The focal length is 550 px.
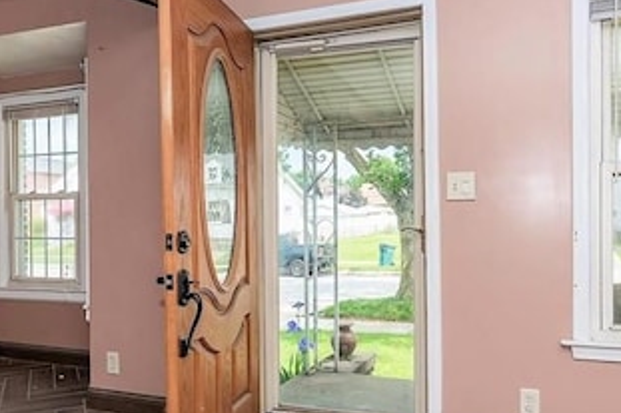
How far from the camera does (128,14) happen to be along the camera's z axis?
10.6 ft

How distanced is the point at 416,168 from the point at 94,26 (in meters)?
2.09

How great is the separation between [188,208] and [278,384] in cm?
136

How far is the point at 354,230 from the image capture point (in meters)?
3.63

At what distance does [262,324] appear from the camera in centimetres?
295

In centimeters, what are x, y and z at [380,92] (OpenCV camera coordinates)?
(46, -72, 350)

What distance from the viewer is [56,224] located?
4.44 meters

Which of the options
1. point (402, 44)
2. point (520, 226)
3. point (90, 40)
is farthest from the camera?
point (90, 40)

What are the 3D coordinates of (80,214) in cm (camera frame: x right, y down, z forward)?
(-177, 7, 432)

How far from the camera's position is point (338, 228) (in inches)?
143

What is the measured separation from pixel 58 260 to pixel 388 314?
8.70 feet

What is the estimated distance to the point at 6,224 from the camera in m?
4.57

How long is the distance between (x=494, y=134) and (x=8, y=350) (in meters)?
4.12

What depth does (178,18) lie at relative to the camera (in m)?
2.09

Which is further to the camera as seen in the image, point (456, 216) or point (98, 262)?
point (98, 262)

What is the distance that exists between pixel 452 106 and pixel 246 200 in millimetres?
1095

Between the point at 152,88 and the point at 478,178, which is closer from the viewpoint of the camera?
the point at 478,178

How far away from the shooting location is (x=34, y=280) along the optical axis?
14.7 feet

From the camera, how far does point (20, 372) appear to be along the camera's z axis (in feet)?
13.5

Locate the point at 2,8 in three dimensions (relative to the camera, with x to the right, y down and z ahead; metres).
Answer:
(-1.92, -1.24, 3.57)

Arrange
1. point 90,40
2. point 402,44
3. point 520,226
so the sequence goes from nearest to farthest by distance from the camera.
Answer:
point 520,226 < point 402,44 < point 90,40

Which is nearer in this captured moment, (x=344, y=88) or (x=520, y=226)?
(x=520, y=226)

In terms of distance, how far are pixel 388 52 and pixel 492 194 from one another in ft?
3.68
